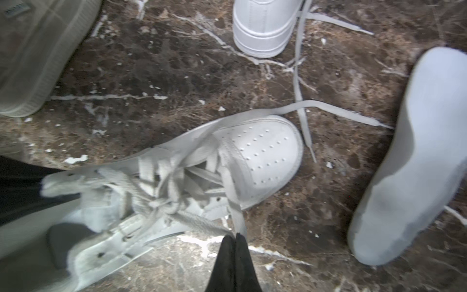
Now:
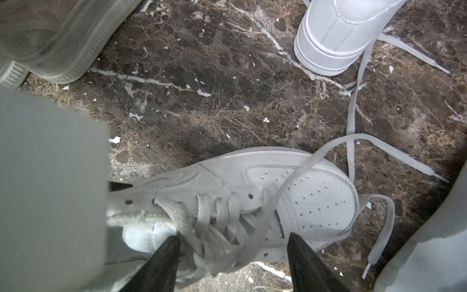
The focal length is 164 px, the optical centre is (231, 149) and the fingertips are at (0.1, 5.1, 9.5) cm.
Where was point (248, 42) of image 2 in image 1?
[193, 44]
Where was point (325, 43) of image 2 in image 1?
[253, 28]
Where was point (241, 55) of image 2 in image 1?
[189, 56]
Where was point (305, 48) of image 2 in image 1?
[240, 37]
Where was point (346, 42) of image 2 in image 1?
[268, 21]
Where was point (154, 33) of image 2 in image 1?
[106, 53]
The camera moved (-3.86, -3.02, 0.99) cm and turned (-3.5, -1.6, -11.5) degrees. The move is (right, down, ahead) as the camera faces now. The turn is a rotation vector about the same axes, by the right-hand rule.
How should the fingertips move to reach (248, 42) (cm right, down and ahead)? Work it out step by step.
In image 1: (193, 44)
Lens distortion: small
With the camera's turn undone = (193, 44) rotated by (3.5, 1.6, 11.5) degrees = (220, 25)
Parallax in x = 220 - 248 = -28 px
Pixels from centre = 220 - 231 = -11 px
Depth = (focal length * move right - pixels from centre * move ahead) / parallax = (164 * (-3.86) - (-11) * 0.99) / (-28) = (-633.04 - (-10.89)) / (-28) = -622.15 / (-28) = 22.2 cm
Right of the camera ~ 2.3 cm
Down from the camera ~ -13.6 cm
From the fingertips = (right, down, depth) - fingertips = (2.3, -13.6, 22.2) - (0.1, 5.1, 9.5) = (2.2, -18.7, 12.7) cm
Between the fingers? no
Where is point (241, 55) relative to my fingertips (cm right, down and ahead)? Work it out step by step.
In image 1: (189, 56)
Lens distortion: small
With the camera's turn undone = (189, 56) rotated by (3.5, 1.6, 11.5) degrees = (213, 36)
Parallax in x = 213 - 241 = -28 px
Pixels from centre = 213 - 231 = -18 px
Depth = (focal length * move right - pixels from centre * move ahead) / parallax = (164 * (-3.86) - (-18) * 0.99) / (-28) = (-633.04 - (-17.82)) / (-28) = -615.22 / (-28) = 22.0 cm
Right of the camera ~ 1.4 cm
Down from the camera ~ -11.8 cm
From the fingertips = (right, down, depth) - fingertips = (1.4, -11.8, 22.0) - (0.1, 5.1, 9.5) = (1.3, -16.9, 12.5) cm
Between the fingers? no
